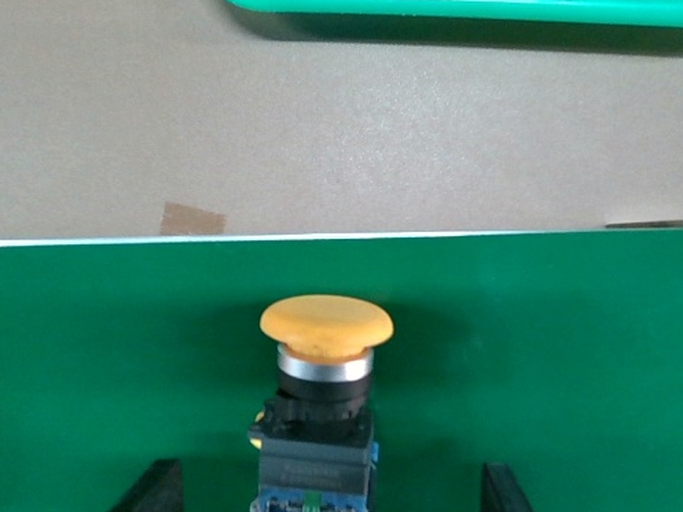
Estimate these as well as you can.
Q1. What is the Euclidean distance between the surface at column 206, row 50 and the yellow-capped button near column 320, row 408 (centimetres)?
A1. 17.6 cm

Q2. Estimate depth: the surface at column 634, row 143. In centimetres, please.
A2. 23.1 cm

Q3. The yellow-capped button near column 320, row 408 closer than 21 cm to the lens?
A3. yes

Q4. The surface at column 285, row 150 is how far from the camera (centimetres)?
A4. 24.5 cm

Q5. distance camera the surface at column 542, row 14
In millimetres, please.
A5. 209 mm

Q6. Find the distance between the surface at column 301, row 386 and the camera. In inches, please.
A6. 5.9 in

